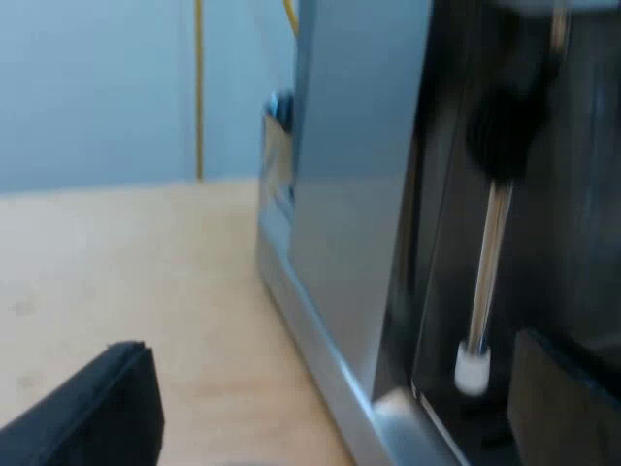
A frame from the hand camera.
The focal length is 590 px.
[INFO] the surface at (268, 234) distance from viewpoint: 37.5 centimetres.
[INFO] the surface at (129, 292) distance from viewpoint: 39.3 centimetres.
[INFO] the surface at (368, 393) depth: 26.3 centimetres.
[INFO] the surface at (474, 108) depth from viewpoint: 18.6 centimetres.
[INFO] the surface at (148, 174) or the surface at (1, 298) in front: The surface at (1, 298).
